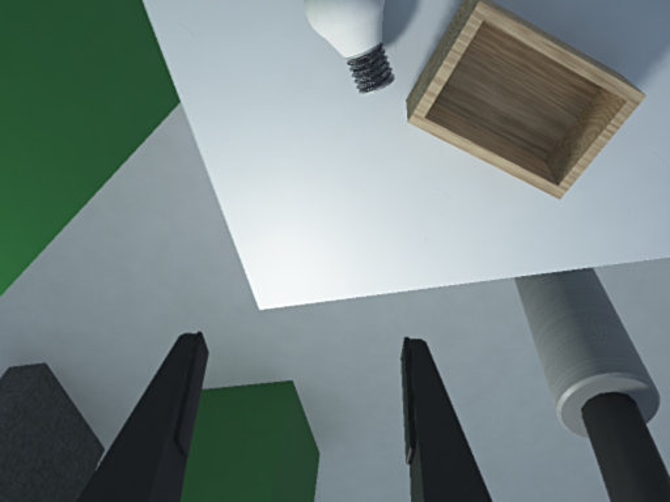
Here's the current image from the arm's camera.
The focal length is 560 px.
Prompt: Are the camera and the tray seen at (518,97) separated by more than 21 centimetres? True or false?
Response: true

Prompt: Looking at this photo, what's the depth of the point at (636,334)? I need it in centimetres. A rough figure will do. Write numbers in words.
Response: one hundred fifty-one centimetres

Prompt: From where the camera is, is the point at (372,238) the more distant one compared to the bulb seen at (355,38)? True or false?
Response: true

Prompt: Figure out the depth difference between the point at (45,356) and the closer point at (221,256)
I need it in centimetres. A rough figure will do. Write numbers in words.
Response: twenty-seven centimetres

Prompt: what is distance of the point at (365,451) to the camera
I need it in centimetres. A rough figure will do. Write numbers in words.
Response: one hundred eighty-eight centimetres

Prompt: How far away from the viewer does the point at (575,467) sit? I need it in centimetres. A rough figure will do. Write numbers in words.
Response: one hundred eighty-four centimetres

